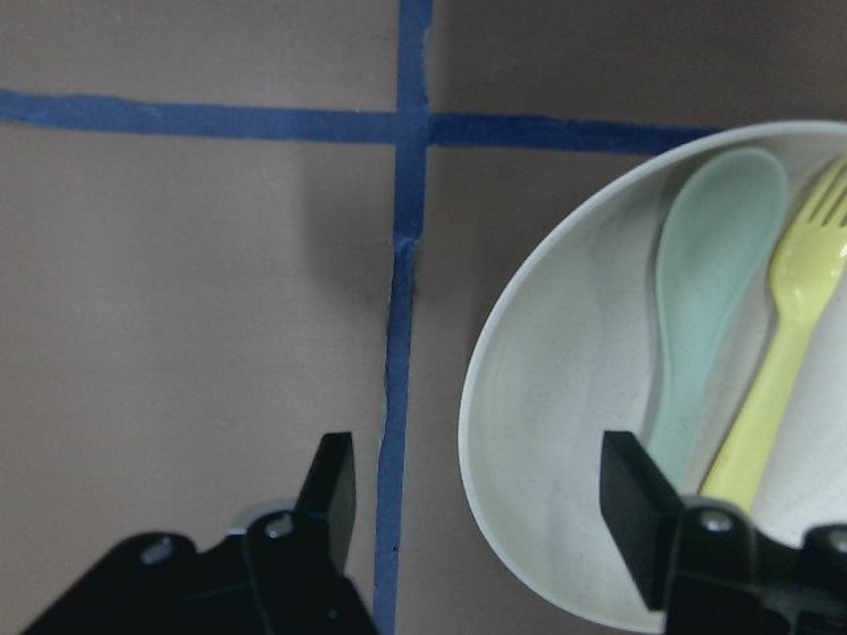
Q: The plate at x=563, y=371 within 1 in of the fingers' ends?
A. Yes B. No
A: B. No
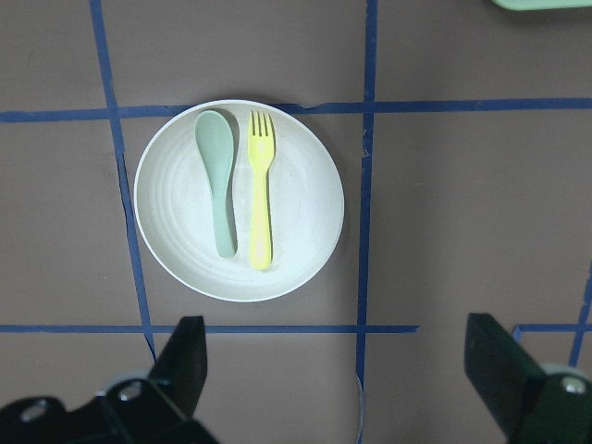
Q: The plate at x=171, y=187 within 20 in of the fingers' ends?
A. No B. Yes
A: B. Yes
